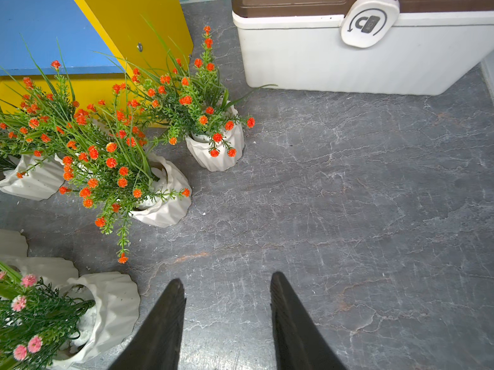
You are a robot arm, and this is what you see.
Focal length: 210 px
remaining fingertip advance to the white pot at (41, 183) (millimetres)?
263 mm

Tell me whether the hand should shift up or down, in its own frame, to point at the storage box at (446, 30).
Up

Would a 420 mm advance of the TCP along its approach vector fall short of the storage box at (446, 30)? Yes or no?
No

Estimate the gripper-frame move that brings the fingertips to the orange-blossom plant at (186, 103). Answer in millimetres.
Left 38 mm; up 52 mm; forward 157 mm

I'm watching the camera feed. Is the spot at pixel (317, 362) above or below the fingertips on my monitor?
Below

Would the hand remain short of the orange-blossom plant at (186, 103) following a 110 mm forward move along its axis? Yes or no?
Yes

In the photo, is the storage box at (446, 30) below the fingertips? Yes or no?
No

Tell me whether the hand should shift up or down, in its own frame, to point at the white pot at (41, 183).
Down

